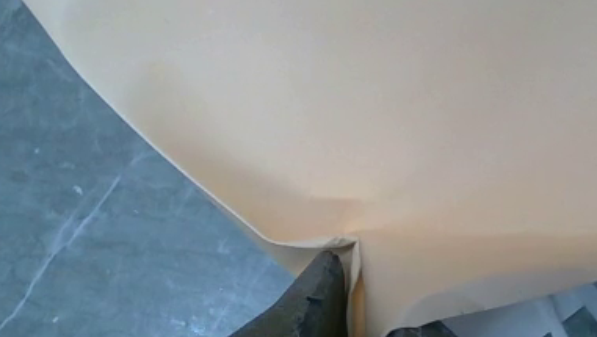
How far does pixel (314, 66) lie from the point of view of this shot?
Answer:
Approximately 8.3 inches.
I want to know how far pixel (306, 80) is from the camera.
Answer:
Approximately 8.3 inches.
depth from camera for pixel (54, 239)
Answer:
Approximately 11.1 inches.
Measure pixel (306, 80) to pixel (322, 25), straight line.
Answer:
Approximately 0.7 inches.
